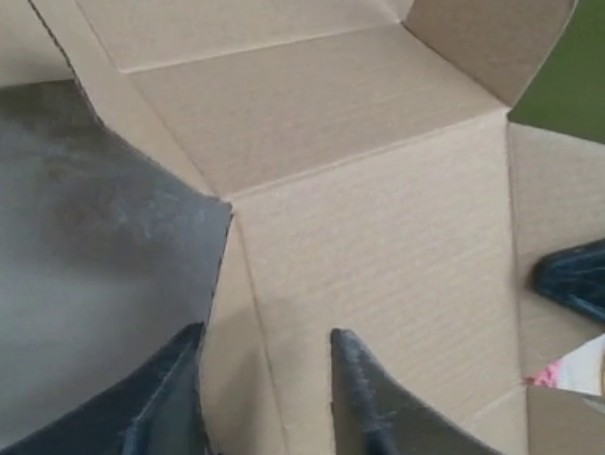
which farther pixel 256,183 vs pixel 554,279	pixel 554,279
distance camera to pixel 391,332 (centimetres)	19
depth reading for pixel 229,45 (centimetres)	19
viewer distance to pixel 543,273 (centimetres)	21
pixel 460,236 depth (centimetres)	20
